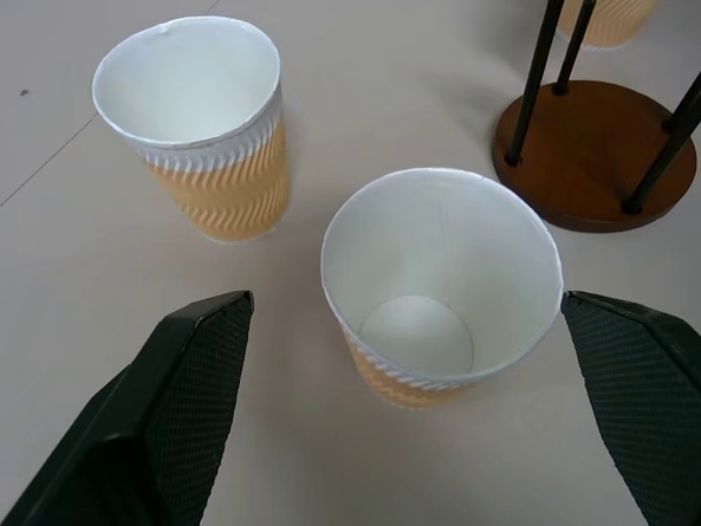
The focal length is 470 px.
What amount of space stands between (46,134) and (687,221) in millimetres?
379

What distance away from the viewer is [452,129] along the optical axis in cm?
28.3

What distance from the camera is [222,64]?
216mm

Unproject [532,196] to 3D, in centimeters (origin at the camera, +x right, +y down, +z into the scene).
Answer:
(9.8, -3.6, 24.9)

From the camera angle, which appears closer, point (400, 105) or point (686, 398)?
point (686, 398)

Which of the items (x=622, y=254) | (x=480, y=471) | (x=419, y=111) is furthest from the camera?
(x=419, y=111)

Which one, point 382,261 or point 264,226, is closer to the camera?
point 382,261

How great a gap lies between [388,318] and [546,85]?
18.5 centimetres

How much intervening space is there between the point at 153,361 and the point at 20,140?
0.989 feet

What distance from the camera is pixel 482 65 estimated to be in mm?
307

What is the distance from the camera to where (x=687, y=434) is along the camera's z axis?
2.49 inches

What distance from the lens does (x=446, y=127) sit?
0.284 meters

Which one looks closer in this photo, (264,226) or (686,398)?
(686,398)

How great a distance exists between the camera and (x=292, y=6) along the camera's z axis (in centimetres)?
34.2

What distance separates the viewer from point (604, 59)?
30.7 centimetres

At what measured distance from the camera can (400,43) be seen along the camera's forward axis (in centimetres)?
32.1

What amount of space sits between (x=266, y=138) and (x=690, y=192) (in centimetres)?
23.0

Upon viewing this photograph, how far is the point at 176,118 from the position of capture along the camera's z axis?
0.227m

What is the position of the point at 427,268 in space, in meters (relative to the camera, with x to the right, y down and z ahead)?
(0.033, 0.003, 0.203)

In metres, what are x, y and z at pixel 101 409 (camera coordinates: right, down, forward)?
(-0.033, 0.020, 0.062)

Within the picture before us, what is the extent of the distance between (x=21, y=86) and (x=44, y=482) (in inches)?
13.82

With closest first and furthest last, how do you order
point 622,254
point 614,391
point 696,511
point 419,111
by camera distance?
point 696,511
point 614,391
point 622,254
point 419,111

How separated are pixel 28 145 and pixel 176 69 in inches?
5.70
